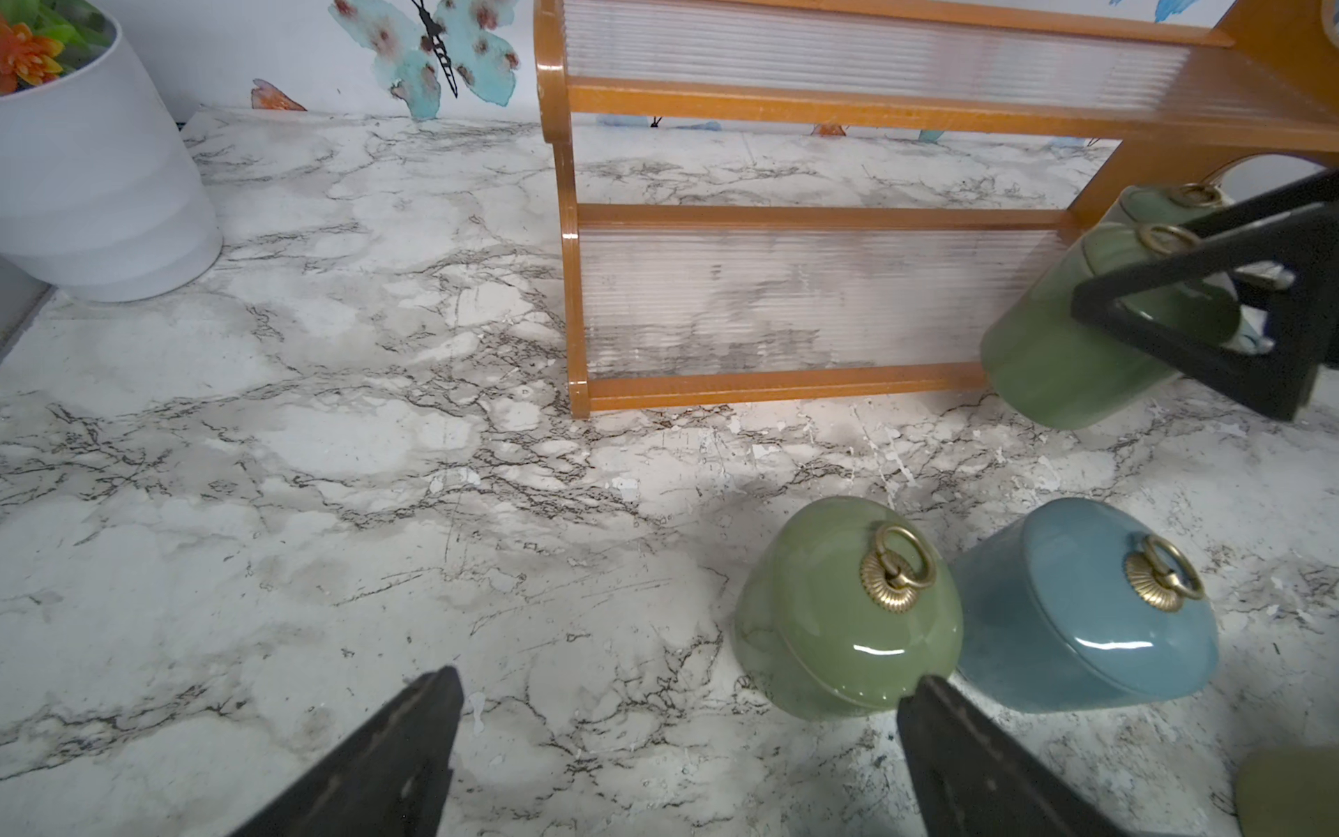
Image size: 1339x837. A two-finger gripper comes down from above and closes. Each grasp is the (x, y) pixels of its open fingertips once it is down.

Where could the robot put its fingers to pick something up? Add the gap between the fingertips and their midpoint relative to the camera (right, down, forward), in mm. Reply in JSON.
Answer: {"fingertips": [[784, 498], [932, 714]], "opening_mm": 90, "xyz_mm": [71, 64, 190]}

